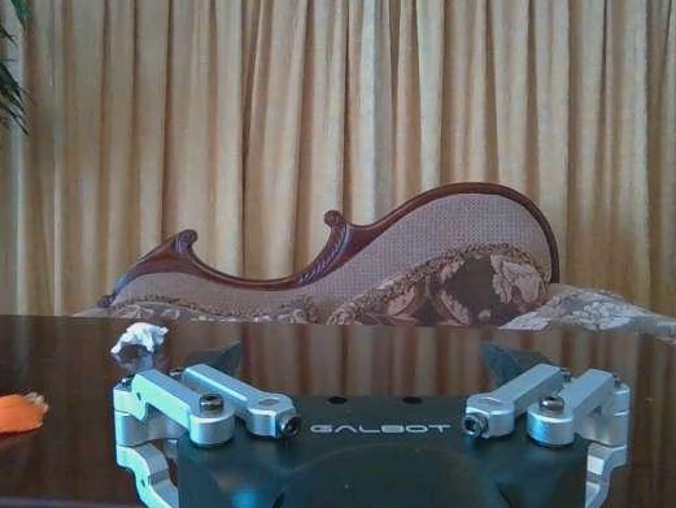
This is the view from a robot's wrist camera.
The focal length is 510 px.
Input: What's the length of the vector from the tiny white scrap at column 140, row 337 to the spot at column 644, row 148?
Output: 2.40 metres
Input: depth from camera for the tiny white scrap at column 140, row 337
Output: 0.56 metres
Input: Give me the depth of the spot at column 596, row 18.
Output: 2.28 metres
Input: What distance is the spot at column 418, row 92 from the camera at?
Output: 2.35 metres
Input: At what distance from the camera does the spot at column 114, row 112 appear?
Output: 2.44 metres
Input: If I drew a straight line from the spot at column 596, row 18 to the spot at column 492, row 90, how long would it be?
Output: 0.57 metres
